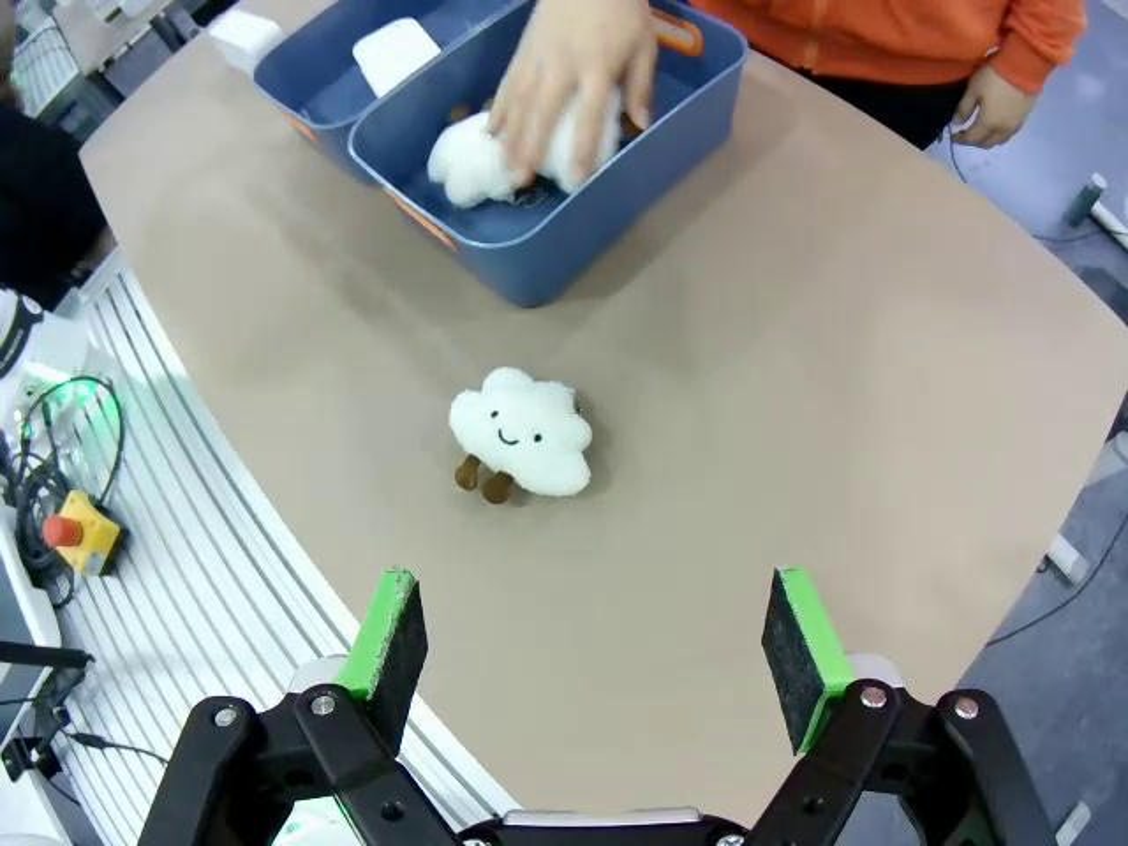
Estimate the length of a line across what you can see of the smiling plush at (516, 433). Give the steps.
Actual size ~ 8.8 cm
Edges: (457, 439), (590, 426)
Size in pixels = sqrt((590 - 457)**2 + (439 - 426)**2) = 134 px
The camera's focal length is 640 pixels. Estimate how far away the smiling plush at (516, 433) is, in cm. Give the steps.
Depth = focal length * actual size / size in pixels = 640 * 8.8 / 134 = 42.0 cm
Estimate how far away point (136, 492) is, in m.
0.664
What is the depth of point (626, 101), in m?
0.433
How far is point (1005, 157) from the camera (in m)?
1.452
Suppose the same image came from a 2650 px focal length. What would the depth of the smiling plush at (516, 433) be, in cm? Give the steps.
Depth = focal length * actual size / size in pixels = 2650 * 8.8 / 134 = 174.0 cm
